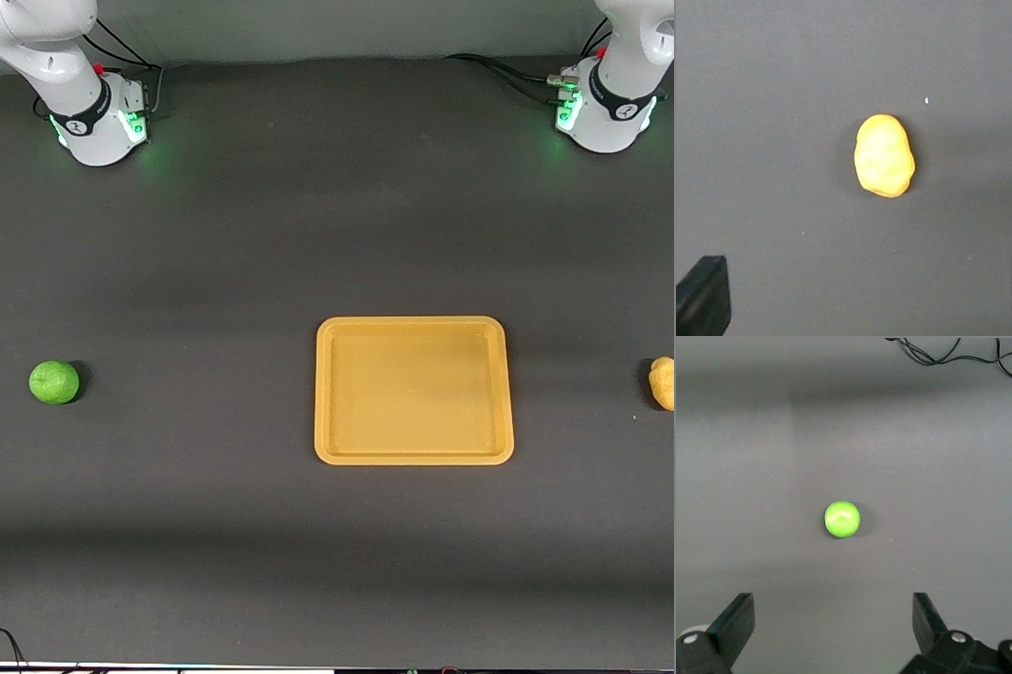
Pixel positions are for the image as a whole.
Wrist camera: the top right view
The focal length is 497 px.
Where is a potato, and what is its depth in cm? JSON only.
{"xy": [883, 156], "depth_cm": 54.0}
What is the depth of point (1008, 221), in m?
0.598
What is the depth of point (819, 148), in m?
0.586
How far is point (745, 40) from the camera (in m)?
0.569
